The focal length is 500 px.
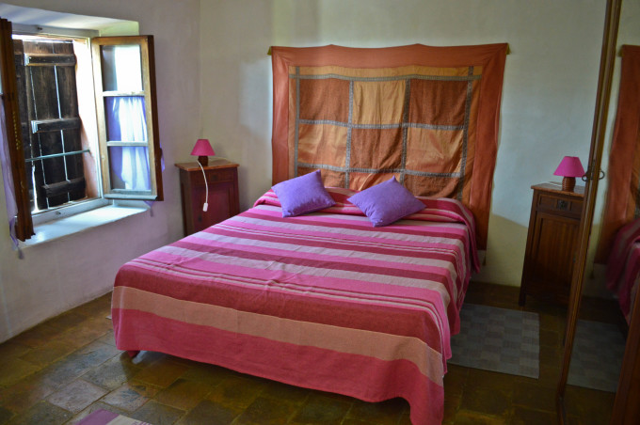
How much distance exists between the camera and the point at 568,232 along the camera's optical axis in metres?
3.55

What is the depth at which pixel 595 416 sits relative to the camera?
6.31 feet

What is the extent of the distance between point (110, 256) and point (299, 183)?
163cm

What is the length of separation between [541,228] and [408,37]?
188cm

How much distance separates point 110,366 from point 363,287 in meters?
1.57

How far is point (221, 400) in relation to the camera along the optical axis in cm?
265

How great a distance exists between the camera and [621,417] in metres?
1.51

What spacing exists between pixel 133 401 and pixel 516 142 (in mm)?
3278

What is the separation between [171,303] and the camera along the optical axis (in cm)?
283

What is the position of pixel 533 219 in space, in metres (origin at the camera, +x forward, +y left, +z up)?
(3.69, -1.56, -0.05)

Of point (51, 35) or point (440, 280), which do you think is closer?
point (440, 280)

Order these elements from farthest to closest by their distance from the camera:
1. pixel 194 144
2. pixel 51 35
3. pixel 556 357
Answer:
pixel 194 144 → pixel 51 35 → pixel 556 357

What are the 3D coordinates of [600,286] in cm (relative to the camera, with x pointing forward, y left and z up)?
(195, -108, -28)

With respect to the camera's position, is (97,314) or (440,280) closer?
(440,280)

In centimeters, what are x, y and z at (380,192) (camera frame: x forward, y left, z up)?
(402, -48, 16)

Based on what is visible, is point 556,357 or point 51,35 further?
point 51,35

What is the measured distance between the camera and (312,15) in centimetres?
443

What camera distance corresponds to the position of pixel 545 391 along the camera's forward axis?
275 cm

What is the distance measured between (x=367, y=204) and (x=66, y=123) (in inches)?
97.6

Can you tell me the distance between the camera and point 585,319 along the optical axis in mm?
2213

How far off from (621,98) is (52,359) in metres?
3.25

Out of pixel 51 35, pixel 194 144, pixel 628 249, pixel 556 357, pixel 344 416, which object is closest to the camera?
pixel 628 249

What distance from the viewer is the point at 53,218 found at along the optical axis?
389 cm
